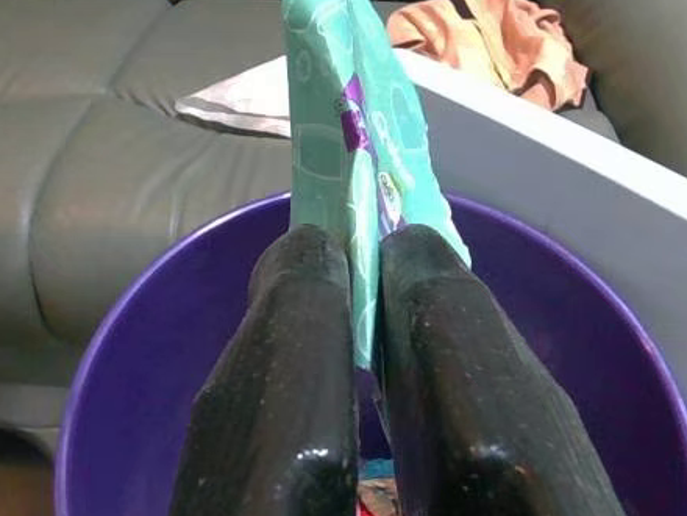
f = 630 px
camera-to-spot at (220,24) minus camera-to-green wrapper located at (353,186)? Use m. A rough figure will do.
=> 0.71
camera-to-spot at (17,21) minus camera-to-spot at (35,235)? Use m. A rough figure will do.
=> 0.22
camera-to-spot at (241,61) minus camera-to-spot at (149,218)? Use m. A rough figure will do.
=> 0.17
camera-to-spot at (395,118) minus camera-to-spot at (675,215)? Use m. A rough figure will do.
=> -0.15
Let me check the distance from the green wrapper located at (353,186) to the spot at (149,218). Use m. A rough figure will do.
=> 0.50
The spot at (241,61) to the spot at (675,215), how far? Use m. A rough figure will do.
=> 0.56
